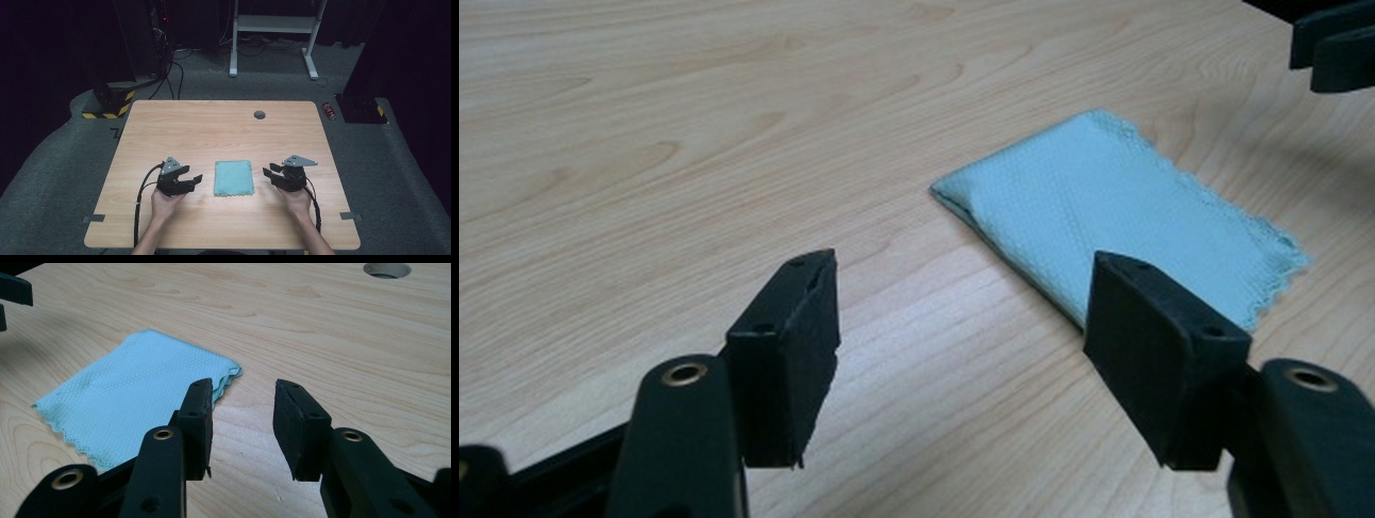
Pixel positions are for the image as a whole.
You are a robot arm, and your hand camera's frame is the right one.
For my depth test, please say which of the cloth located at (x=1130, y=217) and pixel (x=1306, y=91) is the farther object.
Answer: I think pixel (x=1306, y=91).
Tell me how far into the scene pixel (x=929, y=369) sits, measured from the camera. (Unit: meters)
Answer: Pixel (x=929, y=369) sits about 0.155 meters away.
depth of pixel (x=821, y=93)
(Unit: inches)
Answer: Depth: 9.6 inches.
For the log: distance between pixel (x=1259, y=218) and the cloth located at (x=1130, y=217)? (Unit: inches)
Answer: It comes to 2.7 inches.
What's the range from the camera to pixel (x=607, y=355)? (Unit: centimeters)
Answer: It's about 14.2 centimeters away.
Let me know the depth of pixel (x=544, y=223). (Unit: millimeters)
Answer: 168 millimeters from the camera.
